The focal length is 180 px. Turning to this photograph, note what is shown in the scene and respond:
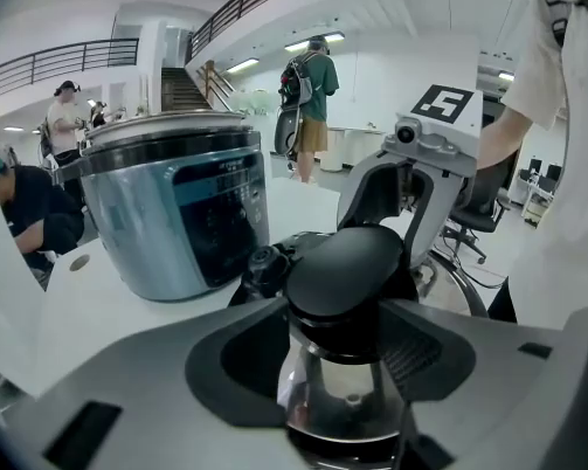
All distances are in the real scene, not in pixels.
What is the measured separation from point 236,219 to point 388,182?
0.168 m

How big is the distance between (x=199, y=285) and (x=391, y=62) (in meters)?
3.418

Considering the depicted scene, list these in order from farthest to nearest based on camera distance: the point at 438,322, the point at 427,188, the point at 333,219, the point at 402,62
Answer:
1. the point at 402,62
2. the point at 333,219
3. the point at 427,188
4. the point at 438,322

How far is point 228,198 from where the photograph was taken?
0.560ft

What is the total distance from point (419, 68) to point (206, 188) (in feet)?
10.684

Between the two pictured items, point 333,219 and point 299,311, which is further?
point 333,219

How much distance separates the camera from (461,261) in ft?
4.061

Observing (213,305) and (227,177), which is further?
(213,305)

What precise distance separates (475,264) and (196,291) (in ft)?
6.840

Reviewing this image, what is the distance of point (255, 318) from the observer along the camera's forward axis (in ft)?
0.239

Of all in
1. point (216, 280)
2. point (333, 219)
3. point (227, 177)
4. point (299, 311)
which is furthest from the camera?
point (333, 219)

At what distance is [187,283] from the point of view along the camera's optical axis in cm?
18.2

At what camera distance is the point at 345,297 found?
0.296 ft

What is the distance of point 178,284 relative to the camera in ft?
0.591

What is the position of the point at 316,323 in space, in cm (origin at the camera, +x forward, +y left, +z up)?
(9.2, -1.1, -4.8)

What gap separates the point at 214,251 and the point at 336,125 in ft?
11.114

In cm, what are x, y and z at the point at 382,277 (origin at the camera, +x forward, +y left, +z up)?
(9.1, -4.9, -2.5)

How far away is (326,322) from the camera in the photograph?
8.9 centimetres

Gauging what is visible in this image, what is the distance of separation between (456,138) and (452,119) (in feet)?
0.058

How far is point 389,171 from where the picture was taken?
15.3 centimetres

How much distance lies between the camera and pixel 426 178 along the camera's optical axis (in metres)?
0.122

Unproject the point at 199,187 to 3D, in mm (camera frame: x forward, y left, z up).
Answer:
(145, 83, 39)
